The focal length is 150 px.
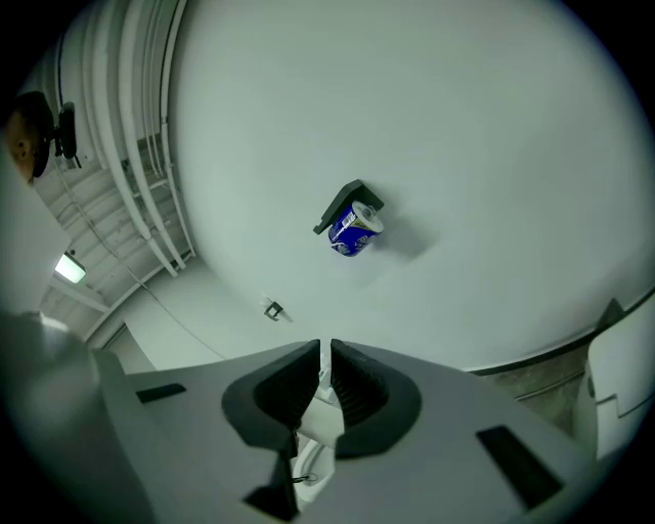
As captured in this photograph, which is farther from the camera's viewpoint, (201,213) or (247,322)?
(247,322)

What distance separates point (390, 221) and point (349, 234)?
0.145 meters

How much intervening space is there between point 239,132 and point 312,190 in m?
0.404

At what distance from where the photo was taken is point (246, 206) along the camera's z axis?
692 millimetres

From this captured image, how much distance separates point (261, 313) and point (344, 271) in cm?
159.1

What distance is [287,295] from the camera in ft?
3.372

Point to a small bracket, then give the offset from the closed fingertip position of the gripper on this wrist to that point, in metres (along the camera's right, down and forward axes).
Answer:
[272,309], offset (-0.475, 0.360, 1.190)

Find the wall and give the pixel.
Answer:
(460, 132)

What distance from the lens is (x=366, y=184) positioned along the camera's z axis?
37.4 centimetres

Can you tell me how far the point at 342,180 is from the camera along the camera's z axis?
1.313 ft

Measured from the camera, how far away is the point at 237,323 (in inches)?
76.83

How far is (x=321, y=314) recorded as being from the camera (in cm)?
93.3

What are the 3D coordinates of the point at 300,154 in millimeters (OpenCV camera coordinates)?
(-81, -329, 407)

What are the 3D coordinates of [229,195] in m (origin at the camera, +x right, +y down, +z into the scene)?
(-0.526, -0.361, 0.716)

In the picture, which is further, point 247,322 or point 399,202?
point 247,322

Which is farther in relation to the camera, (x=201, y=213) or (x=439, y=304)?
(x=201, y=213)

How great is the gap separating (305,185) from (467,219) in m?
0.466

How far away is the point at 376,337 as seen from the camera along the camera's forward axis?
0.774 m

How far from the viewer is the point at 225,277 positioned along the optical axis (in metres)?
1.775
